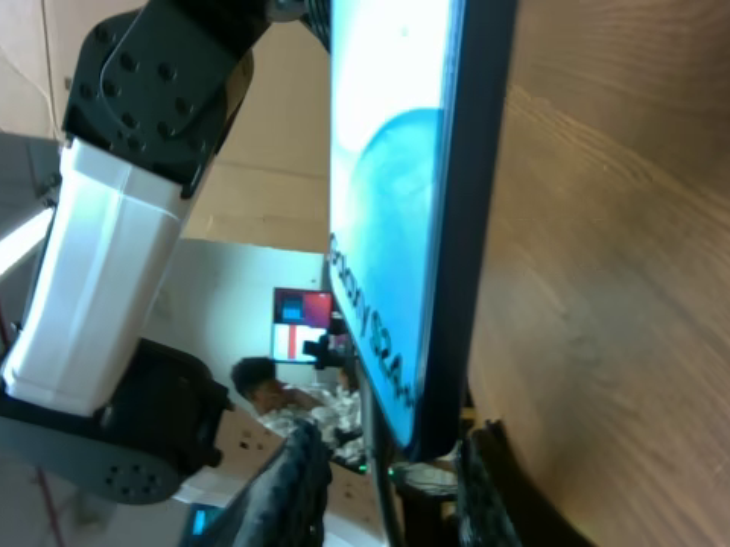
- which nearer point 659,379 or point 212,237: point 659,379
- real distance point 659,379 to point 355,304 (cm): 30.3
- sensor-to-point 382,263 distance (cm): 8.6
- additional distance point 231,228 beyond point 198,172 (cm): 64.5
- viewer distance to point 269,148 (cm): 84.0
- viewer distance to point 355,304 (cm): 10.9
